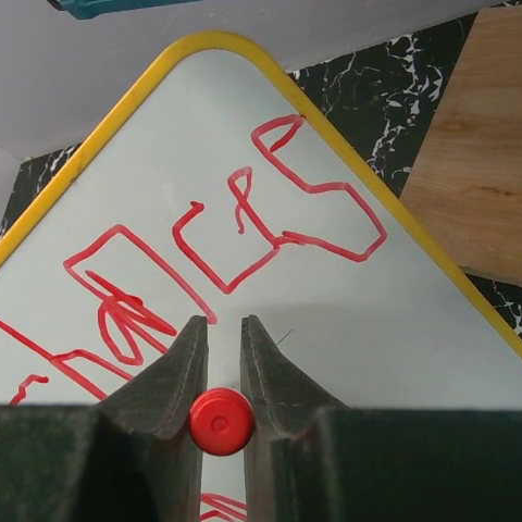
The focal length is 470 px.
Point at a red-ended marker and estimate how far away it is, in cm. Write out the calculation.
Pixel: (221, 419)
Opposite edges: (221, 388), (221, 455)
Size in the image = 455 - 388 = 67 px
Physical size: about 1.2 cm
Distance = focal length * physical size / size in the image = 470 * 1.2 / 67 = 8.4 cm
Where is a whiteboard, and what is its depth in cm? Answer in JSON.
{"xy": [224, 218], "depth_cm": 17.6}
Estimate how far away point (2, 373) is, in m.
0.183
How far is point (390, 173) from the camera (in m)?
0.388
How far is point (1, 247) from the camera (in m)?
0.163
